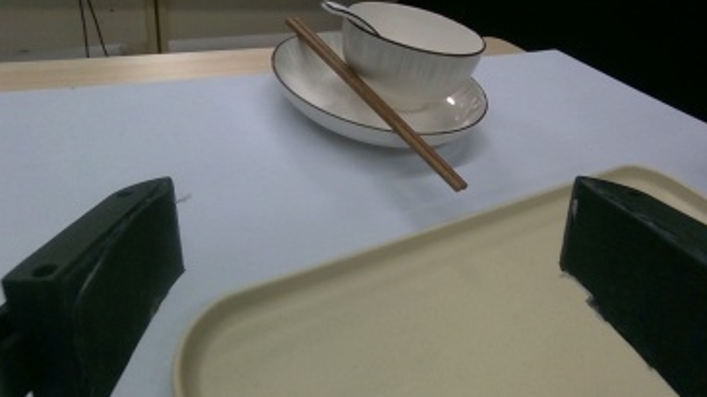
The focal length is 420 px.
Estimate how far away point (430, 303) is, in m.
0.21
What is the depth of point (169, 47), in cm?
144.7
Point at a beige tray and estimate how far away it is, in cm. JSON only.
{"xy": [448, 316], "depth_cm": 20.3}
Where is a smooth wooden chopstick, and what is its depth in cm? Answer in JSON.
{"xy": [415, 146], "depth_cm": 26.1}
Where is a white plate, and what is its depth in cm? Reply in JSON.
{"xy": [293, 64], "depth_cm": 36.5}
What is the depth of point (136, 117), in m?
0.29
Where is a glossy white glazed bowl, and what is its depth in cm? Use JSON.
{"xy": [415, 62], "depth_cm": 29.3}
